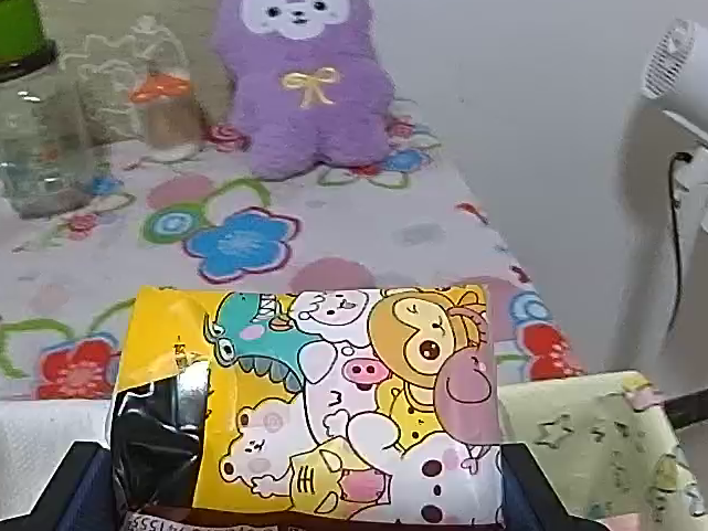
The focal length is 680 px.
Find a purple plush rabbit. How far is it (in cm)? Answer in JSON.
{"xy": [295, 25], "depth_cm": 52.6}
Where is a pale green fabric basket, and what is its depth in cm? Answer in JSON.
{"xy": [602, 444], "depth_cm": 22.0}
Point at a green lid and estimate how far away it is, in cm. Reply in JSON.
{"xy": [13, 31], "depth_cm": 47.2}
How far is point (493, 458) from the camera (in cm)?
10.5
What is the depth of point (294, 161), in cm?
54.1
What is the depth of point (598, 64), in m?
0.680
